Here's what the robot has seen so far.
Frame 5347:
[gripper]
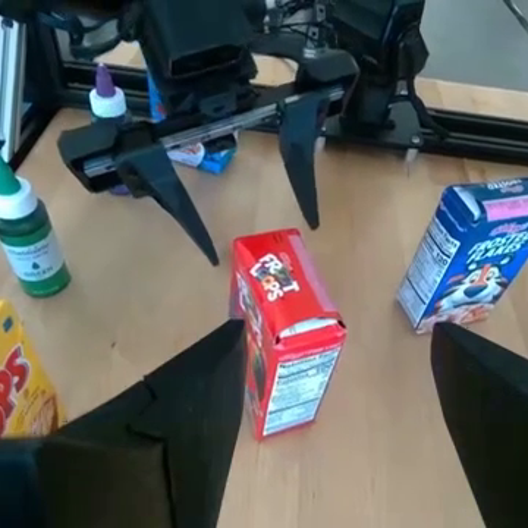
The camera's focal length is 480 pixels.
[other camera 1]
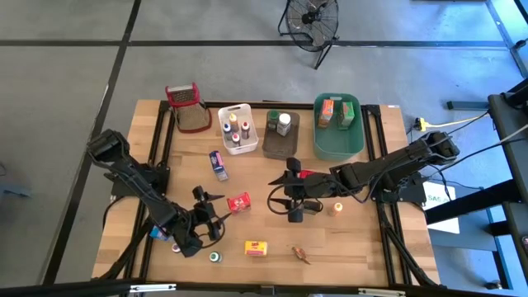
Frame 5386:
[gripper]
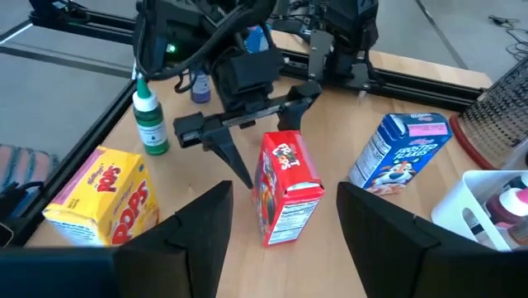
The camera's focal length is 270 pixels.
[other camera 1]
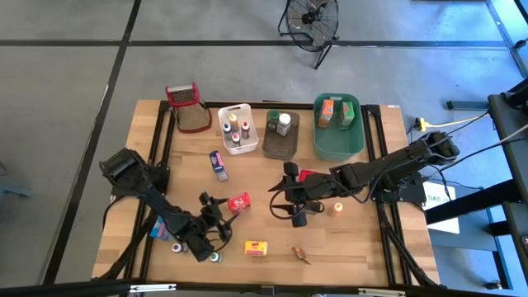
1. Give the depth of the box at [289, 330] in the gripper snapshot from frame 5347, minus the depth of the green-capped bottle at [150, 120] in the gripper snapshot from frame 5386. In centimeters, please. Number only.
-10.4
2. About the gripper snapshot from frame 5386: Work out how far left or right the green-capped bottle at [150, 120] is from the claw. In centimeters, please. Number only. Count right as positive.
-15.0
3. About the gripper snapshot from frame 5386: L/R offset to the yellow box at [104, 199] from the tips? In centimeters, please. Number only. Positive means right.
-12.9
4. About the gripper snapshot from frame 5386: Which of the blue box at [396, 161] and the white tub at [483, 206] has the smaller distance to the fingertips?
blue box
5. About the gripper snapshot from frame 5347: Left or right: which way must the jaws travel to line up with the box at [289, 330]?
left
